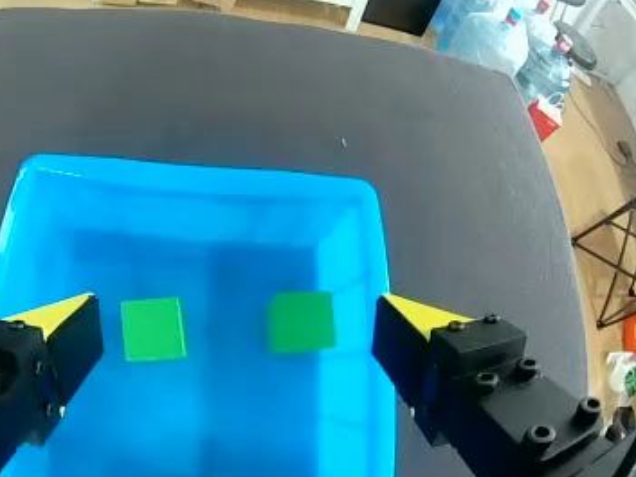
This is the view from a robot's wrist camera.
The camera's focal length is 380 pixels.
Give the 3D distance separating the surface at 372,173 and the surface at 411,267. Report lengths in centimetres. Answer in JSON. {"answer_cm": 7.3}
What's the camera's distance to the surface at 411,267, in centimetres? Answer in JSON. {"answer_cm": 25.2}
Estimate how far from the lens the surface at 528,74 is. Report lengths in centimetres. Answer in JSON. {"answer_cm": 109.1}
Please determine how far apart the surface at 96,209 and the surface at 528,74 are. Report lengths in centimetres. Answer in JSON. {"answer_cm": 136.4}
